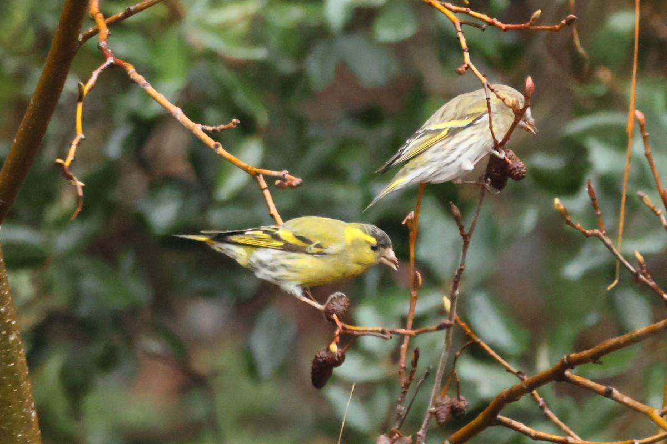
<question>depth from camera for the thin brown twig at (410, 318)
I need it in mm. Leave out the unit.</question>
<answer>569</answer>
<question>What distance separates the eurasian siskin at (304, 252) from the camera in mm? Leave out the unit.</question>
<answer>680</answer>
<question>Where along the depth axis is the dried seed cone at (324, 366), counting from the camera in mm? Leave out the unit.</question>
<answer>548</answer>
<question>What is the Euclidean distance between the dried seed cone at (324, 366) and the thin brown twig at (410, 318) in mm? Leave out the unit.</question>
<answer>53</answer>
